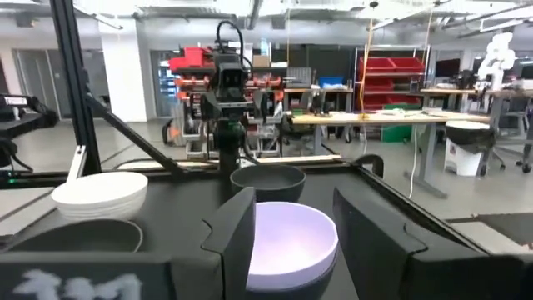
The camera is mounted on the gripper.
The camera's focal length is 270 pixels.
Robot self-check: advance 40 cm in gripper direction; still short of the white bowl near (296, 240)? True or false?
False
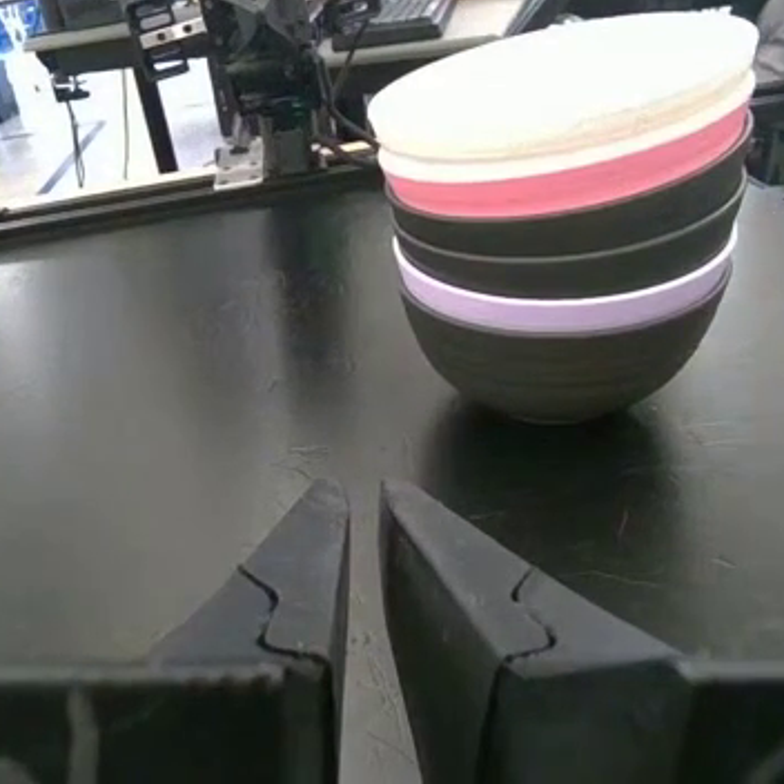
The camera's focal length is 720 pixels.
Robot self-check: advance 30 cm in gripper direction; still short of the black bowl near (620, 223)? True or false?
False
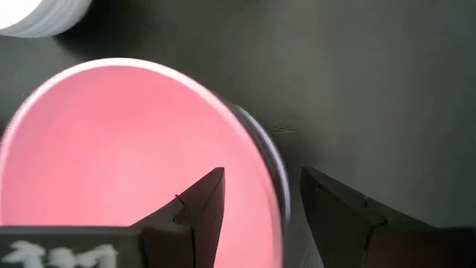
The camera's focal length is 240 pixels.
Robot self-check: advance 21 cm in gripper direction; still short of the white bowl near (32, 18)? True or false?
False
